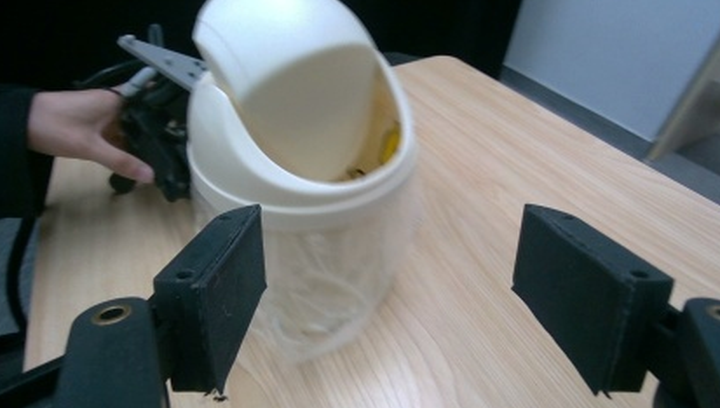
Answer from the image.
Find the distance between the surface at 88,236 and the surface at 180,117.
About 143 millimeters
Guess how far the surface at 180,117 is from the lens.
About 333 millimeters
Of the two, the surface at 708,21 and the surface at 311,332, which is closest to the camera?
The surface at 311,332
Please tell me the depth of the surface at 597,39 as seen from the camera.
About 1388 millimeters
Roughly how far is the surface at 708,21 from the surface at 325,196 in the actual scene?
About 1486 millimeters
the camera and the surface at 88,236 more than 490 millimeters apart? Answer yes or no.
No
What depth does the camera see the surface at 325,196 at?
About 183 millimeters
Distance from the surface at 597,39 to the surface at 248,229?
About 1697 millimeters
